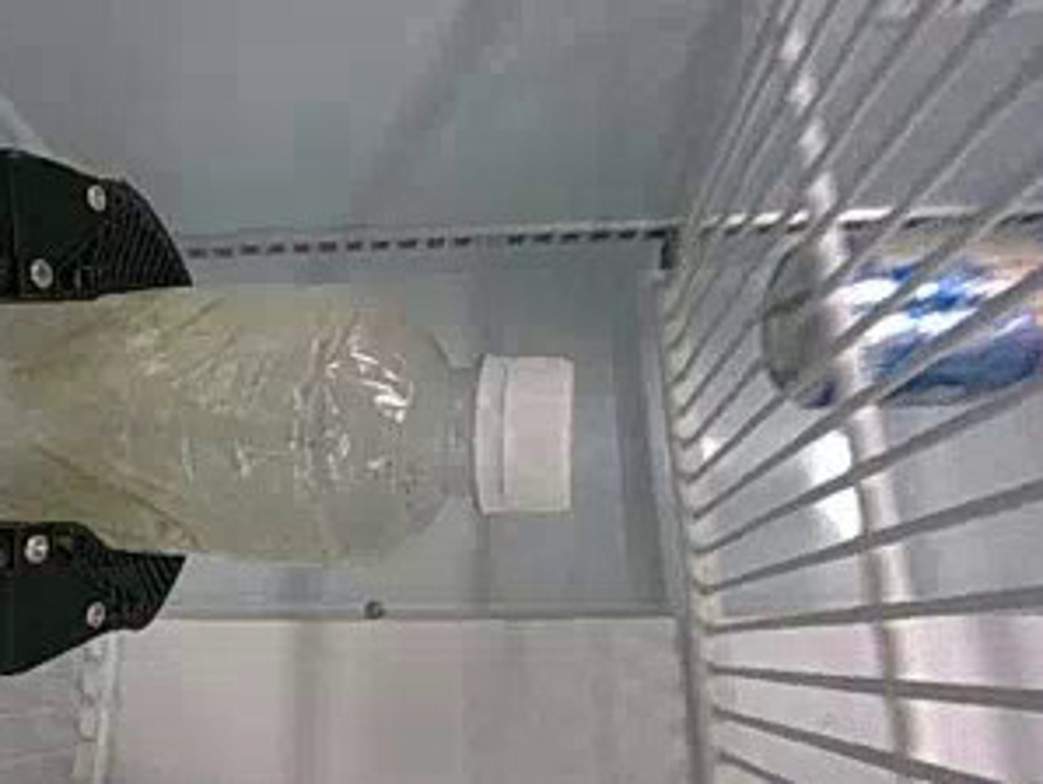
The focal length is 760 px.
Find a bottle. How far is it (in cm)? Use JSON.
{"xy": [253, 421], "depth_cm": 13.7}
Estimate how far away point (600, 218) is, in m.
0.379
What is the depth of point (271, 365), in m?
0.139
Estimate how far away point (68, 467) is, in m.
0.146
